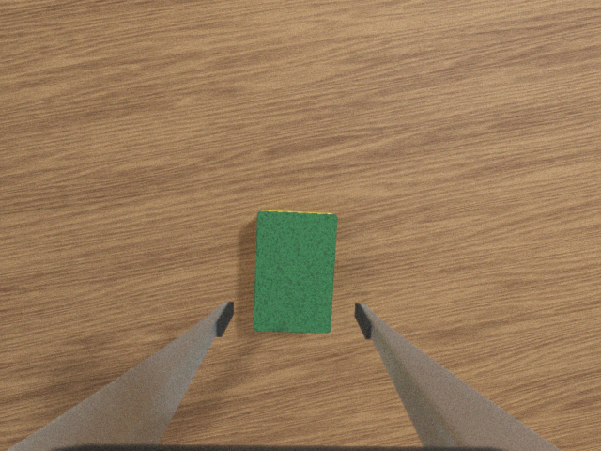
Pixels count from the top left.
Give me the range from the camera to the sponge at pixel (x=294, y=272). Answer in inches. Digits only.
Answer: 7.9
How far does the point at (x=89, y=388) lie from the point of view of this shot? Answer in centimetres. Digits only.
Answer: 23.4
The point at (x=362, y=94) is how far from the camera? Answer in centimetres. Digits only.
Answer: 22.3
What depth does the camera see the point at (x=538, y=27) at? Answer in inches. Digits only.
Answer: 8.8
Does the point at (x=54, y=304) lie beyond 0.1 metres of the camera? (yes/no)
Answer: yes
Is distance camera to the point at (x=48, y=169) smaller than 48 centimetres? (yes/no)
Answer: yes
